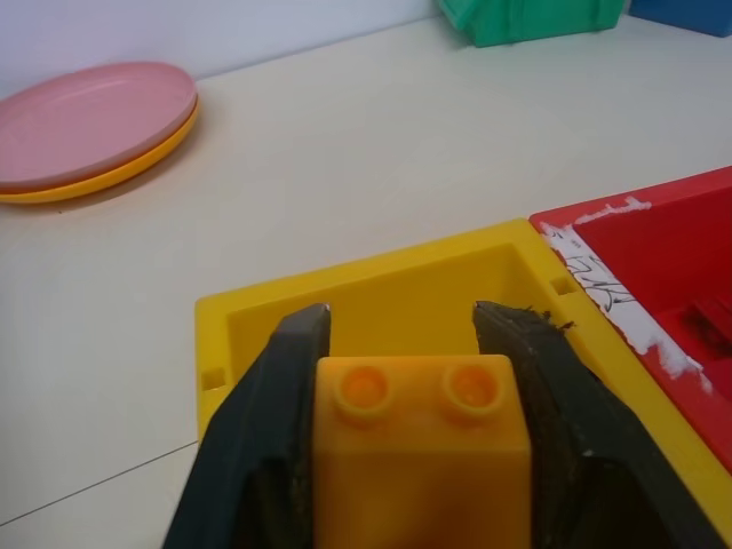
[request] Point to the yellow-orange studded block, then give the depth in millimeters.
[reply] <423, 447>, 66 mm
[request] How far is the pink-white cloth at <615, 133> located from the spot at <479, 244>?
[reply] I can't spot any pink-white cloth.
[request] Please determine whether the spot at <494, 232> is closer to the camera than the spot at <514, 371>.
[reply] no
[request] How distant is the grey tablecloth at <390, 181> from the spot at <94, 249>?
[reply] This photo doesn't show any grey tablecloth.
